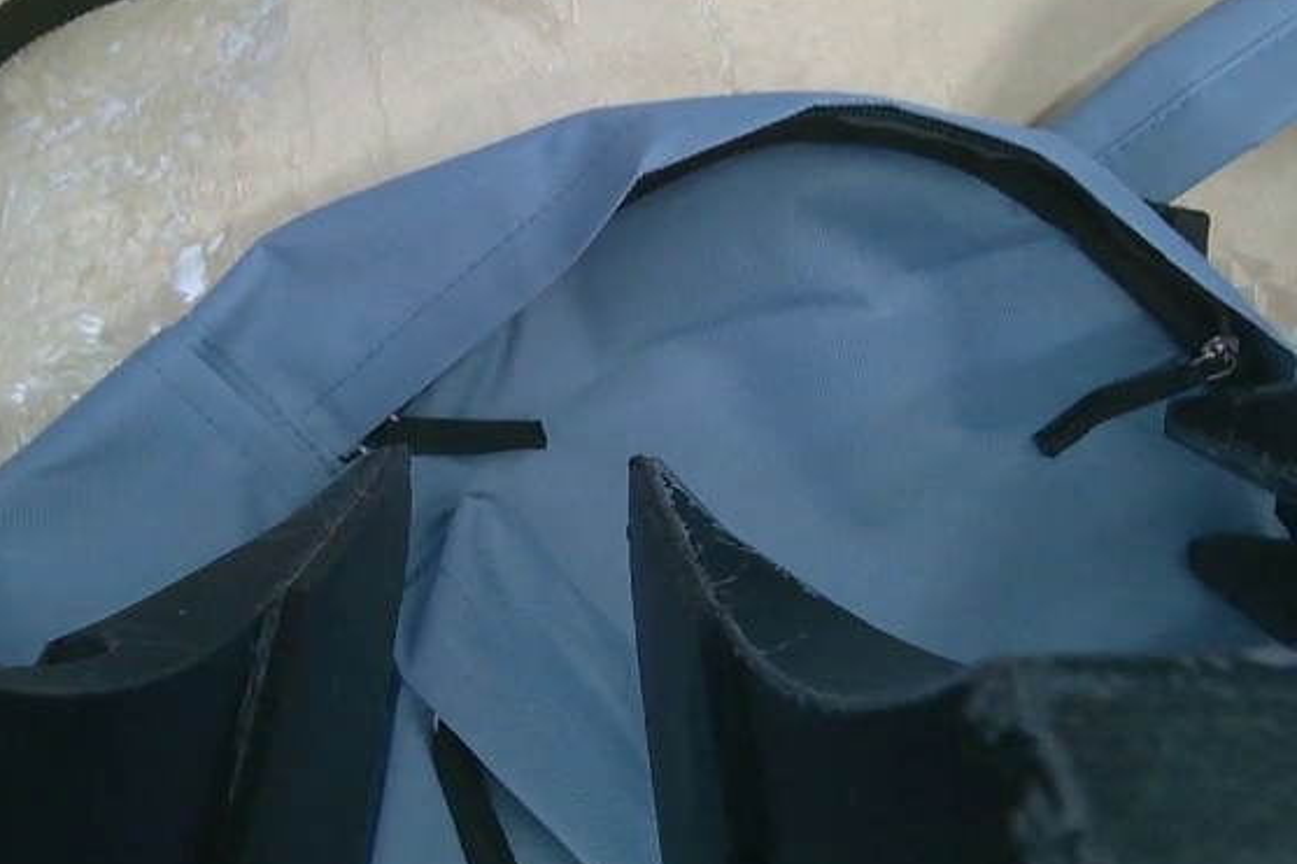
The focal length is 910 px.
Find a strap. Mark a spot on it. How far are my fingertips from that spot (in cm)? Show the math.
Where the fingertips would meet: at (516, 479), depth ≈ 14.8 cm
Strap: at (1212, 89), depth ≈ 27.4 cm
Ahead = object depth − fingertip depth = 27.4 − 14.8 = 12.6 cm
Right of the fingertips ≈ 20.5 cm
Down from the fingertips ≈ -9.7 cm
Straight-line distance = √(ahead² + right² + down²) = √(12.6² + 20.5² + (-9.7)²) = 25.9 cm
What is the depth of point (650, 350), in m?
0.27
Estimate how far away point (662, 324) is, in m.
0.26
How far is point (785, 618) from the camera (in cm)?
8.4
